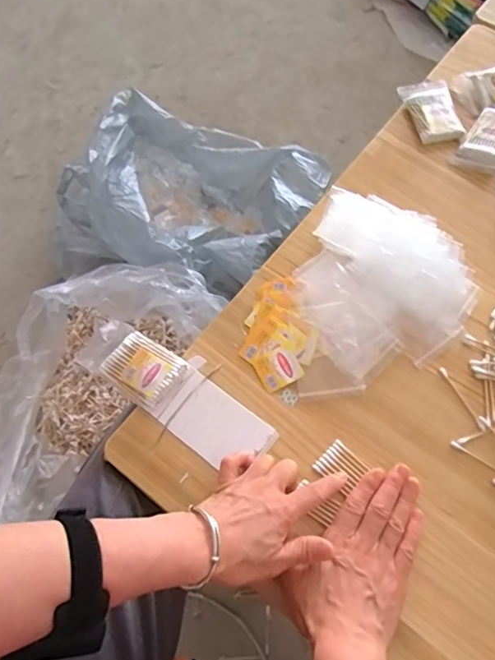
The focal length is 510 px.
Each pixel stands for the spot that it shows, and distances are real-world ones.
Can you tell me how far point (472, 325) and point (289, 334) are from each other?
0.190m

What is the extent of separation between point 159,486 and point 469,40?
2.327ft

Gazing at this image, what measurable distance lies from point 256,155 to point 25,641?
0.994 m

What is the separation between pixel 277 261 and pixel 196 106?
107.2cm

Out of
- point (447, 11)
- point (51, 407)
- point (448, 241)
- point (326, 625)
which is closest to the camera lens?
point (326, 625)

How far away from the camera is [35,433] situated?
35.43 inches

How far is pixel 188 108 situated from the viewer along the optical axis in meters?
1.433

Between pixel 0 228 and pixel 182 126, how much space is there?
54.7 centimetres

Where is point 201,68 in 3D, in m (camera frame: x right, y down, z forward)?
(-0.131, -0.753, 1.452)

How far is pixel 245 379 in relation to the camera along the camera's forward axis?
51.5 cm

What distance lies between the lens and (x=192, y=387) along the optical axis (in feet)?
1.688

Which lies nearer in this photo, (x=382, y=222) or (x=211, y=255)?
(x=382, y=222)

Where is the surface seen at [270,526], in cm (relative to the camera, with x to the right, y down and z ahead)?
(1.8, 15.5, 40.7)

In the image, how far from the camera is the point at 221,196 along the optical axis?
1217 millimetres

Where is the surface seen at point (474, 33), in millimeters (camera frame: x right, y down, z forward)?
(318, -417, 705)

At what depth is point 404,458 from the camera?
478 millimetres

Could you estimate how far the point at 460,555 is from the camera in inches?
17.64

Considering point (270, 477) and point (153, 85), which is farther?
point (153, 85)

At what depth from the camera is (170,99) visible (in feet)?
4.727

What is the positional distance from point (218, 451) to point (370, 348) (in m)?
0.181

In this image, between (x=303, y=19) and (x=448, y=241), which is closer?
(x=448, y=241)

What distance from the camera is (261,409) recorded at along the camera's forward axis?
0.502 meters

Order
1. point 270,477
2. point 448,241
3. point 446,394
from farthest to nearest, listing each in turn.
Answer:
point 448,241, point 446,394, point 270,477
